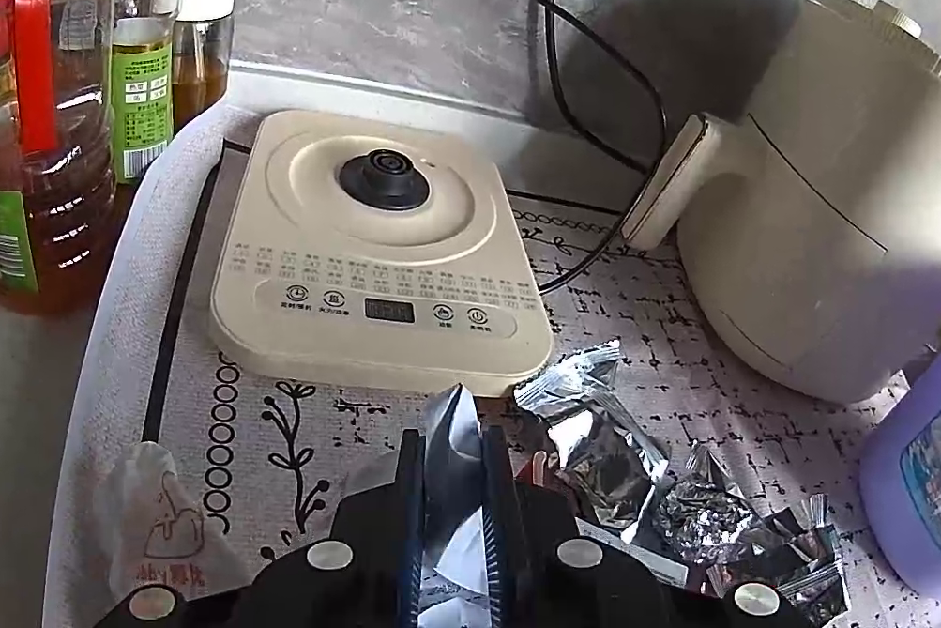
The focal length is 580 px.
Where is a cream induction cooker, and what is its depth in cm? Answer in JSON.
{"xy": [372, 260], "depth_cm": 30.1}
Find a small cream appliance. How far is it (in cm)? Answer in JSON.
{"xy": [836, 222], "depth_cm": 29.0}
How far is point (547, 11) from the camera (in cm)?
37.0
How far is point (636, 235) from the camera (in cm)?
39.4
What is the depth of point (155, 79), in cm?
26.0
